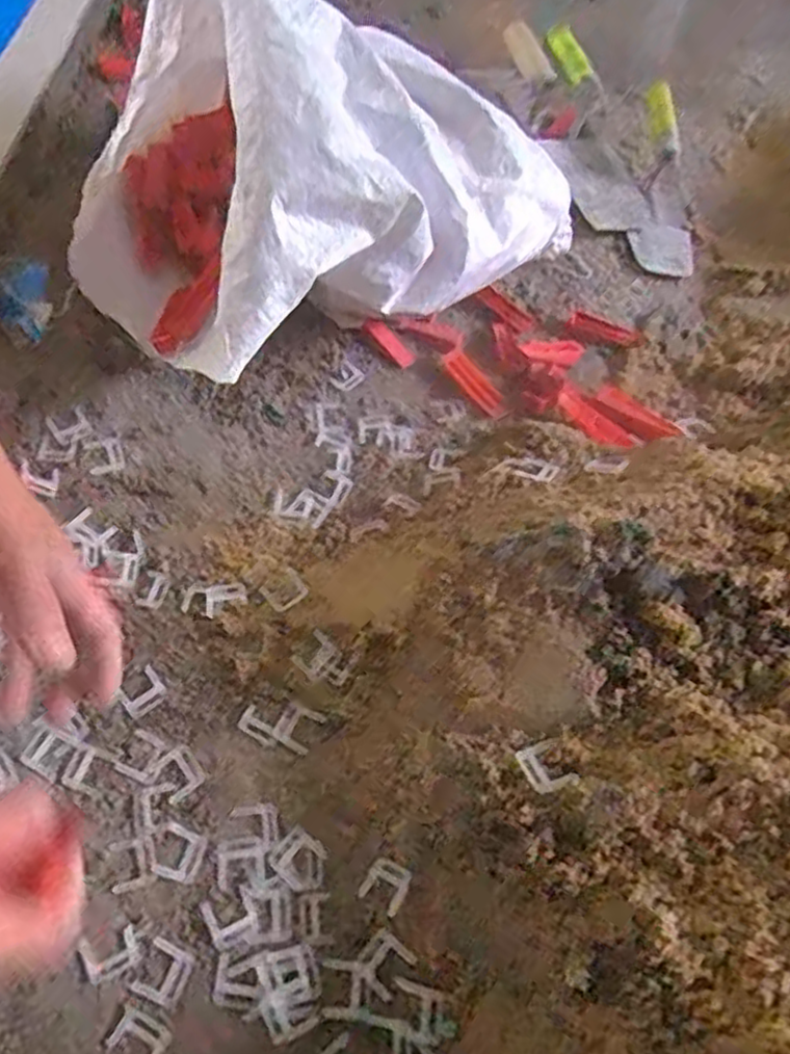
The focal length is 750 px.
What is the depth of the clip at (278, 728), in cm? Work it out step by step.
Endpoints: (246, 707), (322, 725)
True span: about 5.7 cm
Span in the image = sqrt((322 - 246)^2 + (725 - 707)^2) = 78 px
Depth = focal length * true span / span in the image = 750 * 5.7 / 78 = 54.8 cm
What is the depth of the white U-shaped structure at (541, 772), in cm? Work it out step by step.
Endpoints: (533, 744), (560, 790)
True span: about 3.3 cm
Span in the image = sqrt((560 - 533)^2 + (790 - 744)^2) = 53 px
Depth = focal length * true span / span in the image = 750 * 3.3 / 53 = 46.7 cm
